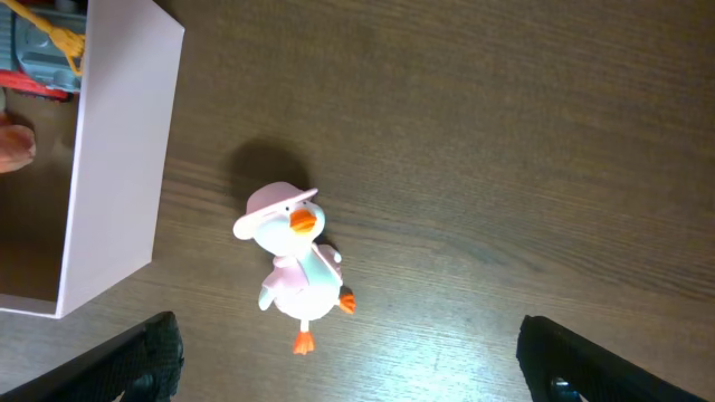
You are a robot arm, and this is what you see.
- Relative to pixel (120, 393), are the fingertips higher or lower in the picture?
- In the picture, the fingertips appear higher than pixel (120, 393).
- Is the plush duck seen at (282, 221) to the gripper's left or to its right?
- Hmm, left.
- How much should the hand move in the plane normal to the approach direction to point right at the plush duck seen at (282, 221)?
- It's 5.0 centimetres left and 4.5 centimetres down in the gripper's frame.
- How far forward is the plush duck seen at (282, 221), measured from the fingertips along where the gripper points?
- 14.6 centimetres forward.
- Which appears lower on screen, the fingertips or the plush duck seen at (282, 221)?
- In the image, the fingertips appear lower than the plush duck seen at (282, 221).
